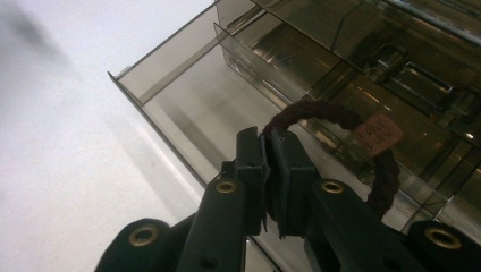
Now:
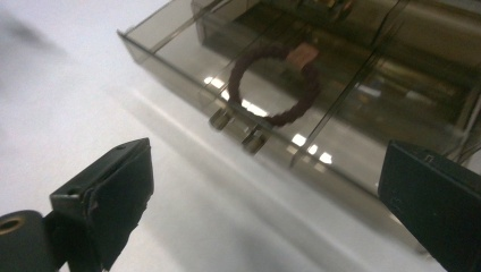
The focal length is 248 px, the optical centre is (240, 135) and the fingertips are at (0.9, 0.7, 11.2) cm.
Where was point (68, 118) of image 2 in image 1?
[62, 157]
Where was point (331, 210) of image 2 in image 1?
out of view
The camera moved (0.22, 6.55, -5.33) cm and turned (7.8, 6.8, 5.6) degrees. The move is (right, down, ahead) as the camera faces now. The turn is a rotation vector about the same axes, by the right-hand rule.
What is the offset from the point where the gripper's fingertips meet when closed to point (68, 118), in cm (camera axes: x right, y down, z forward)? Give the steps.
Match in image 1: (62, 157)
Lens distortion: small
With the camera's turn undone = (62, 157) rotated by (-7.8, -6.8, -5.6) degrees = (12, 217)
Disparity in y = 217 - 118 = 99 px
Pixels from centre = 217 - 135 = 82 px
Depth = (focal length * move down - pixels from centre * move ahead) / disparity = (248 * 6.55 - 82 * (-5.33)) / 99 = (1624.4 - (-437.06)) / 99 = 2061.46 / 99 = 20.8 cm
Right of the camera: about -14.6 cm
Down from the camera: about -1.5 cm
From the fingertips = (right, down, depth) - fingertips = (-14.6, -1.5, 20.8) - (0.9, 0.7, 11.2) = (-15.5, -2.2, 9.6) cm
Is that point where the fingertips would close? no
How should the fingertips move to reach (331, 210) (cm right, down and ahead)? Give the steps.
Match in image 1: out of view, so can't triangulate
Depth by eye: about 16.2 cm
Right of the camera = (x - centre x) * depth / focal length = (331 - 240) * 16.2 / 248 = 5.9 cm
Down from the camera = (y - centre y) * depth / focal length = (210 - 135) * 16.2 / 248 = 4.9 cm
From the fingertips = (right, down, depth) - fingertips = (5.9, 4.9, 16.2) - (0.9, 0.7, 11.2) = (5.0, 4.2, 5.0) cm
Is that point where the fingertips would close? no
